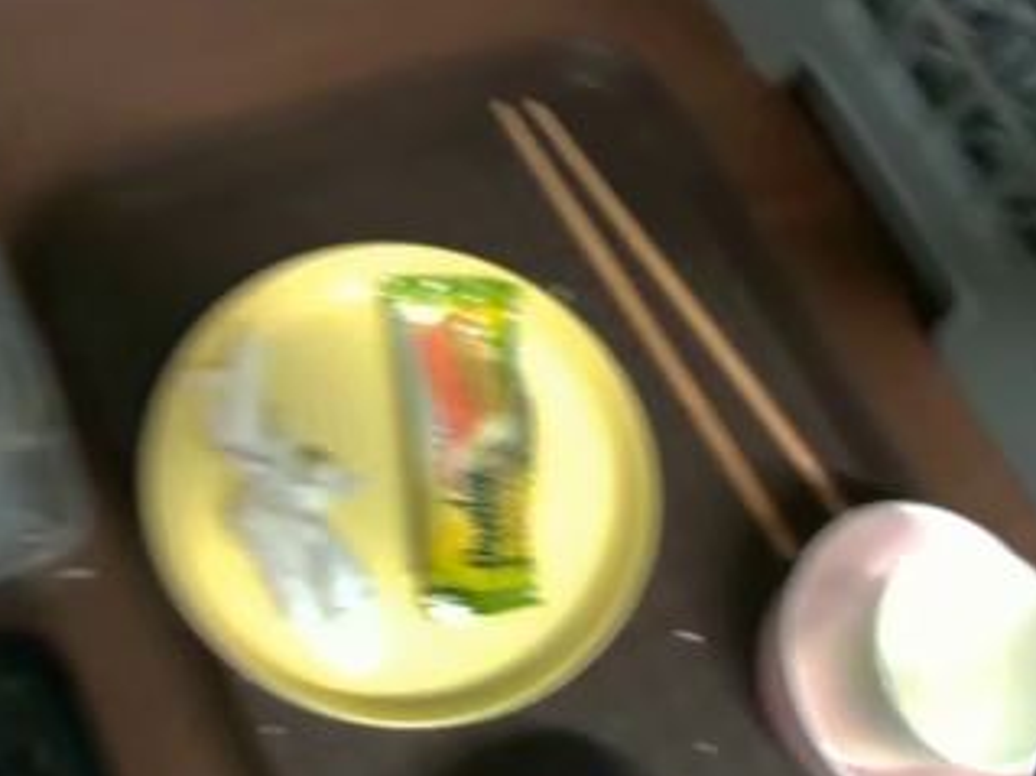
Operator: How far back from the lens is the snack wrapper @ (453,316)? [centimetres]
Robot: about 42.2 centimeters
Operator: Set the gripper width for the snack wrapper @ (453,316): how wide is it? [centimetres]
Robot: about 4.8 centimeters
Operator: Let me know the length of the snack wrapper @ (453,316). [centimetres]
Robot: about 13.3 centimeters
